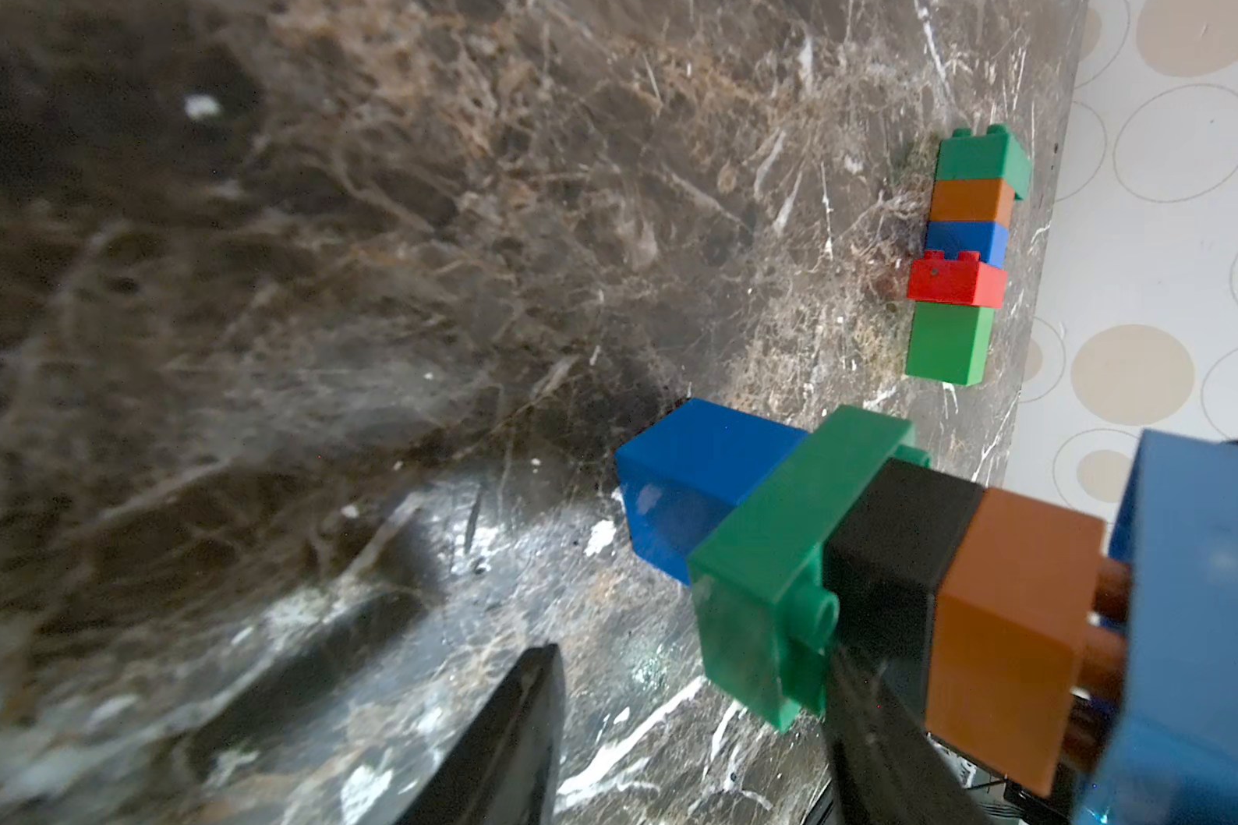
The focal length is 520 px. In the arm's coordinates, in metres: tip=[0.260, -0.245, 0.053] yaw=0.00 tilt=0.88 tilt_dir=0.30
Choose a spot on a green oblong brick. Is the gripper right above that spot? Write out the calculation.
Green oblong brick: at (765, 606)
Spot straight below the gripper: (546, 576)
Offset right in the image ≈ 0.005 m
Offset up in the image ≈ 0.017 m, ignoring height (the point only appears below the landing spot because of the viewpoint)
Image right, in the arm's axes = (cos(yaw), sin(yaw)) = (cos(0.00), sin(0.00)) = (1.000, 0.000)
Image up, in the arm's axes = (-sin(yaw), cos(yaw)) = (0.000, 1.000)
Move = offset right × image right + offset up × image up = 0.005 × (1.000, 0.000) + 0.017 × (0.000, 1.000) = (0.005, 0.017) m
Goal = tip + move = (0.260, -0.245) + (0.005, 0.017) = (0.265, -0.228) m
Length of the move = √(0.005² + 0.017²) = 0.018 m
Lined up (within 0.02 m)? 0.018 < 0.02, so yes
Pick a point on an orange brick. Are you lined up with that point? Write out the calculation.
Orange brick: at (1015, 596)
Spot straight below the gripper: (546, 576)
Offset right in the image ≈ 0.026 m
Offset up in the image ≈ 0.022 m, ignoring height (the point only appears below the landing spot because of the viewpoint)
Image right, in the arm's axes = (cos(yaw), sin(yaw)) = (cos(0.00), sin(0.00)) = (1.000, 0.000)
Image up, in the arm's axes = (-sin(yaw), cos(yaw)) = (0.000, 1.000)
Move = offset right × image right + offset up × image up = 0.026 × (1.000, 0.000) + 0.022 × (0.000, 1.000) = (0.026, 0.022) m
Goal = tip + move = (0.260, -0.245) + (0.026, 0.022) = (0.286, -0.223) m
Length of the move = √(0.026² + 0.022²) = 0.034 m
Lined up (within 0.02 m)? 0.034 ≥ 0.02, so no
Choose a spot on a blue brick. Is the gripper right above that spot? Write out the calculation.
Blue brick: at (692, 466)
Spot straight below the gripper: (546, 576)
Offset right in the image ≈ 0.027 m
Offset up in the image ≈ 0.024 m
Image right, in the arm's axes = (cos(yaw), sin(yaw)) = (cos(0.00), sin(0.00)) = (1.000, 0.000)
Image up, in the arm's axes = (-sin(yaw), cos(yaw)) = (0.000, 1.000)
Move = offset right × image right + offset up × image up = 0.027 × (1.000, 0.000) + 0.024 × (0.000, 1.000) = (0.027, 0.024) m
Goal = tip + move = (0.260, -0.245) + (0.027, 0.024) = (0.287, -0.221) m
Length of the move = √(0.027² + 0.024²) = 0.036 m
Lined up (within 0.02 m)? 0.036 ≥ 0.02, so no
